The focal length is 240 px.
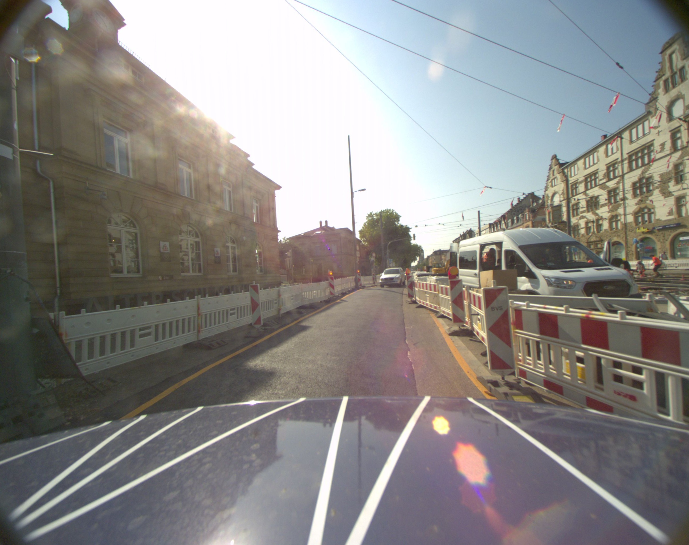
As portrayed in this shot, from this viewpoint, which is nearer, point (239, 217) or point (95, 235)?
point (95, 235)

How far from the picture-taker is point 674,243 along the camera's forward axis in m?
27.1

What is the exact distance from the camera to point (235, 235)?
671 inches

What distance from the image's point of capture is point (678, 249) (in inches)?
1060

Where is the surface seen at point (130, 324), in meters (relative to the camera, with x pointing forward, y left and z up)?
(4.09, 3.64, -0.84)

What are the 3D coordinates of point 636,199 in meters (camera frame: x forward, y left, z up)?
(30.83, -37.01, 9.57)

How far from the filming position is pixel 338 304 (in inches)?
465

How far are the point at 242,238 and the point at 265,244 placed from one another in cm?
386

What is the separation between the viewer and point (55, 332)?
3.24m

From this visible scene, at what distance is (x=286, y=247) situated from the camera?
44223 millimetres

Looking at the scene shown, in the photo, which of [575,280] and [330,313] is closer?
[575,280]

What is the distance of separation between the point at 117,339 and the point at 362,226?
206 ft

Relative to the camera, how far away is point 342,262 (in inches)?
1976

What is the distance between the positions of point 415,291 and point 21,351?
1111cm

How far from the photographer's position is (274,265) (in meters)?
22.8

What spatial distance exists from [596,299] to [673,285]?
625 inches

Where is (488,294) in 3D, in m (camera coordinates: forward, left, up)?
(5.36, -3.17, -0.42)

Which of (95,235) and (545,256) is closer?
(545,256)

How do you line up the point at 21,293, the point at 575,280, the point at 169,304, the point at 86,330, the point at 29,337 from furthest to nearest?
the point at 169,304
the point at 21,293
the point at 575,280
the point at 86,330
the point at 29,337

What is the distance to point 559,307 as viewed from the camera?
18.5 ft

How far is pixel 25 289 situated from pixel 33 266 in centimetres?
76

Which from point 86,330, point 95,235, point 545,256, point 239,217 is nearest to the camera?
point 86,330

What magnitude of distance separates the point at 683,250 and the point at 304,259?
49354 millimetres
